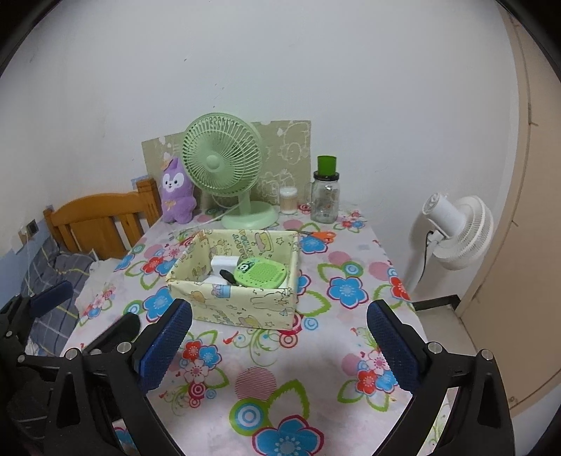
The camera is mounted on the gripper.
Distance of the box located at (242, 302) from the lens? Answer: The box located at (242, 302) sits about 291 millimetres away.
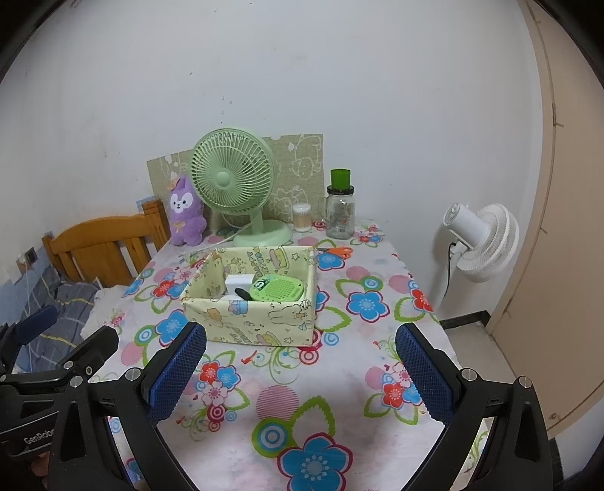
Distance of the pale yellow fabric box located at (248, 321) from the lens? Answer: The pale yellow fabric box located at (248, 321) sits about 315 millimetres away.
